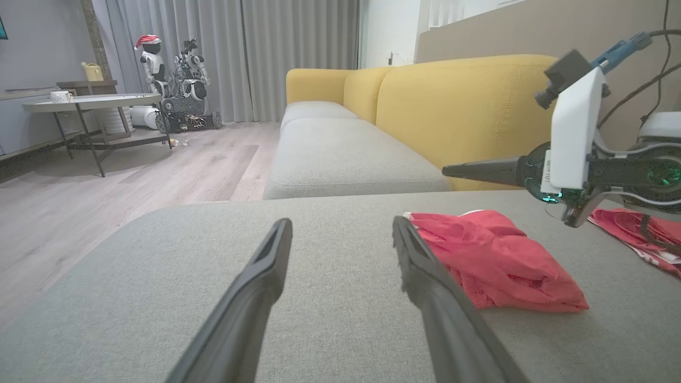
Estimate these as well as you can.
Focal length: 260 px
pixel (52, 214) rearward offset from pixel (565, 31): 42cm
pixel (214, 85) to the garment located at (494, 260) dist: 395cm
depth to the garment located at (494, 260): 26cm
closer one (the round table located at (90, 101), pixel (570, 103)): pixel (570, 103)
depth to pixel (129, 78): 317cm
foreground pick, pixel (264, 56) vs pixel (58, 350): pixel (58, 350)
Euclidean the round table located at (90, 101)–pixel (52, 214): 73cm
